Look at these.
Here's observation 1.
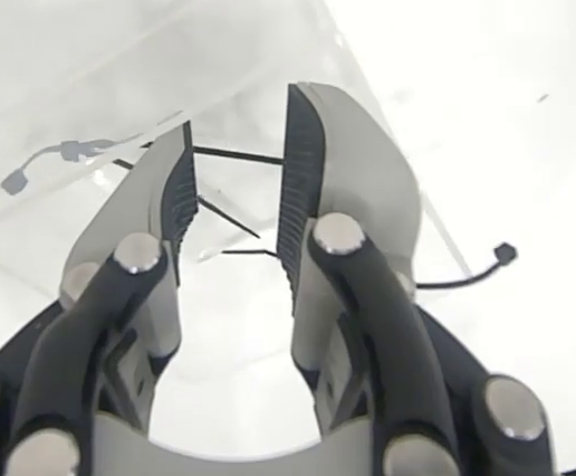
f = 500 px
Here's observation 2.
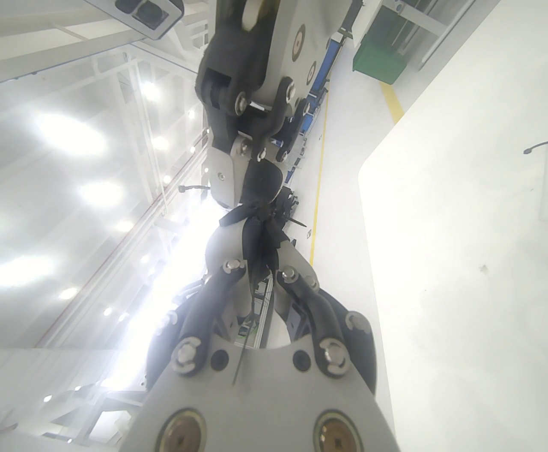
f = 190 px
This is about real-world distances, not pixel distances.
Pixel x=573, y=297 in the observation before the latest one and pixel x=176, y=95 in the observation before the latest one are 21.6 cm apart.
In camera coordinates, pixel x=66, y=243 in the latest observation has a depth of 790.1 cm.
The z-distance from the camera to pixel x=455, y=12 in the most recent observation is 150.0 cm.
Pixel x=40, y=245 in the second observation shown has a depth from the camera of 709.3 cm.
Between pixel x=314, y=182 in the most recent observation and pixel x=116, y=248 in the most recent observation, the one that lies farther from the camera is pixel x=116, y=248 in the most recent observation.
